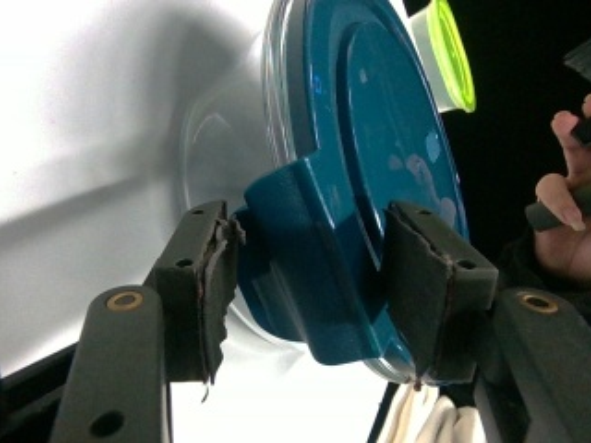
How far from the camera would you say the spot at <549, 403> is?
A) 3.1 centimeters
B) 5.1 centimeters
B) 5.1 centimeters
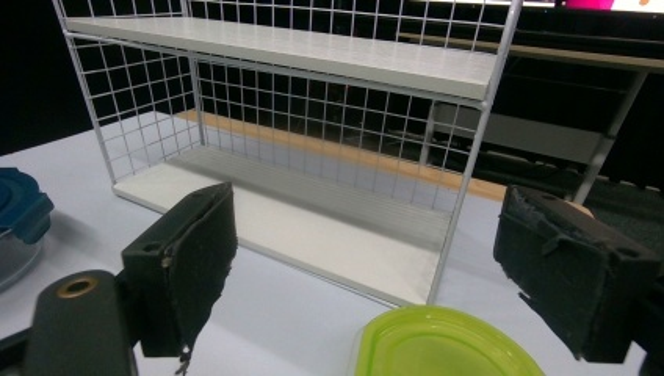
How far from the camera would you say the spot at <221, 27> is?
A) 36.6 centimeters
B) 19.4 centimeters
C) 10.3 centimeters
A) 36.6 centimeters
